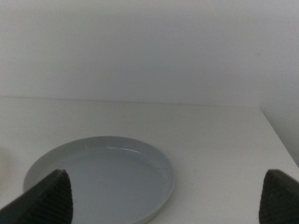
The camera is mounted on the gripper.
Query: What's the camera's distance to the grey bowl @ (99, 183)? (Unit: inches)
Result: 15.9 in
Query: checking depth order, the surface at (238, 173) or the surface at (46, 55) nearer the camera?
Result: the surface at (238, 173)
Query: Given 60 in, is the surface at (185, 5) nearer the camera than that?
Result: yes
